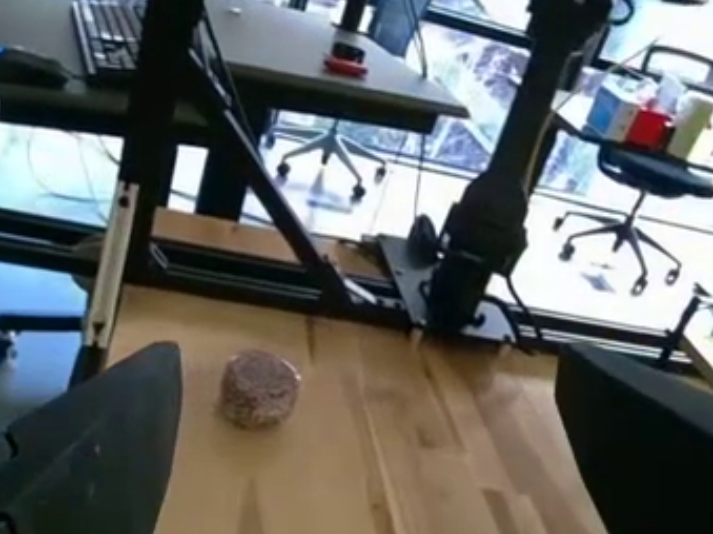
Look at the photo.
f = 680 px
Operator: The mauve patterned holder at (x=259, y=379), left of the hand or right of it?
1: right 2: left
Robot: 2
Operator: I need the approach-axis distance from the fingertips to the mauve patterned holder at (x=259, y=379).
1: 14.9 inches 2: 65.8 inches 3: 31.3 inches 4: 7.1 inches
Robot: 1
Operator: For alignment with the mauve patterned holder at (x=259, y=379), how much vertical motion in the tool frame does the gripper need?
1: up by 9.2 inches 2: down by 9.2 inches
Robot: 2
